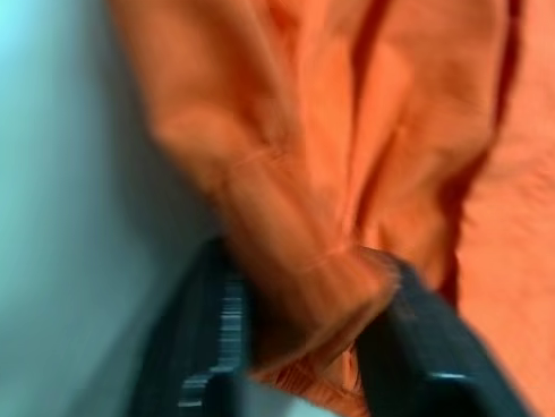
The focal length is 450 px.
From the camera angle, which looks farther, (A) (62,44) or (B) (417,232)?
(B) (417,232)

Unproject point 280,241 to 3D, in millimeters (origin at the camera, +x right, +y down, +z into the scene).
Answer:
(0, 5, 67)

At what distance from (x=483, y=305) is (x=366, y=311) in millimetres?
65

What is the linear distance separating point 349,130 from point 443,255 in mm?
41

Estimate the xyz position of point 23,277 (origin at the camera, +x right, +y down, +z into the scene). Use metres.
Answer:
(-0.046, 0.012, 0.079)

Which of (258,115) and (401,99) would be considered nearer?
(258,115)

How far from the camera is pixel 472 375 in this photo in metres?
0.063

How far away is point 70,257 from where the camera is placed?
8.3 centimetres

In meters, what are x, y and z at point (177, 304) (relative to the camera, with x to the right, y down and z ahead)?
(-0.015, 0.014, 0.067)

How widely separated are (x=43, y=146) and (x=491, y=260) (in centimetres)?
10.8

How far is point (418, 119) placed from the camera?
0.107 metres

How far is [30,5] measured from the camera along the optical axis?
77 mm

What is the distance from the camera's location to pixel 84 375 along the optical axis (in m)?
0.085

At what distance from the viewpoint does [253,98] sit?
7.2 centimetres

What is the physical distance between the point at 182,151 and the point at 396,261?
39 millimetres

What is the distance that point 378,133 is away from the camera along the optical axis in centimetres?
10.2

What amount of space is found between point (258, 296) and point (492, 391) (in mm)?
36

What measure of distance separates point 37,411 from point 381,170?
0.285 feet

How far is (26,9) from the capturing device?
0.077 meters

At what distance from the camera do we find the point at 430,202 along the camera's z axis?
113 mm

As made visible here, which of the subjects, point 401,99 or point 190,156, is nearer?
point 190,156
